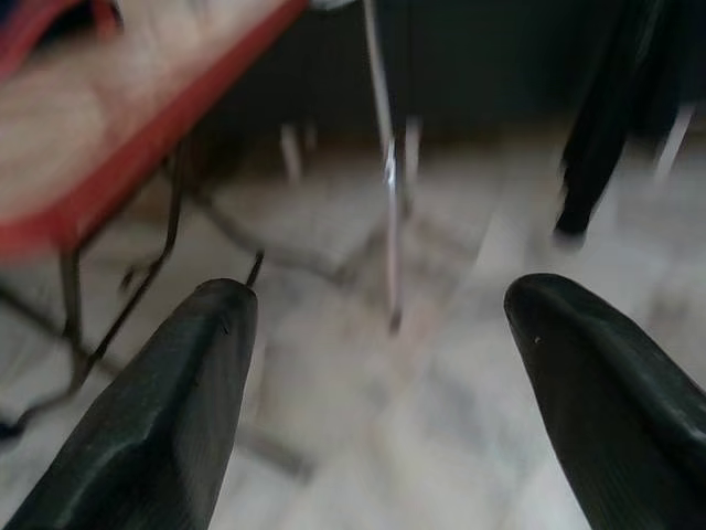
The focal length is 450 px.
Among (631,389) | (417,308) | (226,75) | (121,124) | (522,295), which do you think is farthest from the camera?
(417,308)

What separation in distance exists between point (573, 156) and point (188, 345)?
1004mm

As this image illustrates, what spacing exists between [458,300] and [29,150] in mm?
877

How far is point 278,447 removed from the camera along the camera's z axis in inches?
32.39

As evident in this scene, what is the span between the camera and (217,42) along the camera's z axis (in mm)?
372

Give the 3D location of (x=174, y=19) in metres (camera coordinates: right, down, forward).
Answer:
(-0.176, -0.233, 0.430)

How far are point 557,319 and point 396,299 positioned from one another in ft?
2.902

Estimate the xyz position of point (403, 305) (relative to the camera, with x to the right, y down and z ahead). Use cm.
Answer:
(10.2, 9.8, 102.4)

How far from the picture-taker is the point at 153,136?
283 millimetres

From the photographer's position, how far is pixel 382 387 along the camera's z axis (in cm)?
88.1

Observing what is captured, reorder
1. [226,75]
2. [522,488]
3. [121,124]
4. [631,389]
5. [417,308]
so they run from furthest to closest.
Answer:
[417,308] > [522,488] > [226,75] > [121,124] > [631,389]

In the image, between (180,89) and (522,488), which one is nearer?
(180,89)

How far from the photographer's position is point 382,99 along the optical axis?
82.9 cm

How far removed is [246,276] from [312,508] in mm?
599

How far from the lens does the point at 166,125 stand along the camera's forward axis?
0.296 meters

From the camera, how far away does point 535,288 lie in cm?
9.5

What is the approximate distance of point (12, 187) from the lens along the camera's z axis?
22.7 cm

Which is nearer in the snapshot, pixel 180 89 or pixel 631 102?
pixel 180 89

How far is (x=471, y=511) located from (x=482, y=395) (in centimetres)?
20.4

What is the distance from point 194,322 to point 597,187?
0.944 meters

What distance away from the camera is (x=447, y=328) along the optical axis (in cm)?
96.2

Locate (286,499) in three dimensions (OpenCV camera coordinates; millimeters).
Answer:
(-123, 406, 765)
